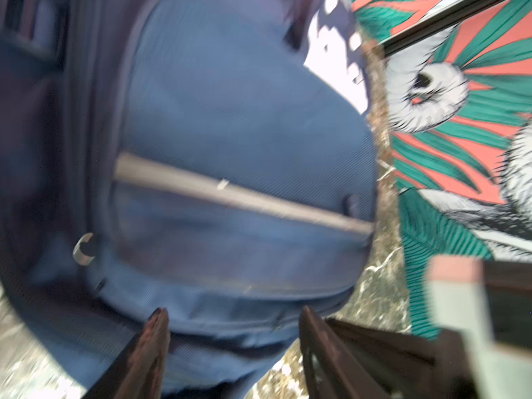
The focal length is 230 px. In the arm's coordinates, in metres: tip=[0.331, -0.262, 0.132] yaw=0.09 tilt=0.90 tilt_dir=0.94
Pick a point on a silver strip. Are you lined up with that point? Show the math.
Silver strip: pixel (230, 197)
Where the gripper would land, going straight down: (185, 296)
Gap right in the image ≈ 0.021 m
Gap up in the image ≈ 0.052 m
Image right, in the arm's axes = (cos(yaw), sin(yaw)) = (cos(0.09), sin(0.09)) = (0.996, 0.090)
Image up, in the arm's axes = (-sin(yaw), cos(yaw)) = (-0.090, 0.996)
Move = gap right × image right + gap up × image up = 0.021 × (0.996, 0.090) + 0.052 × (-0.090, 0.996) = (0.016, 0.054) m
Target = tip + move = (0.331, -0.262) + (0.016, 0.054) = (0.347, -0.208) m
Length of the move = √(0.016² + 0.054²) = 0.056 m
Lined up (within 0.02 m)? 0.056 ≥ 0.02, so no
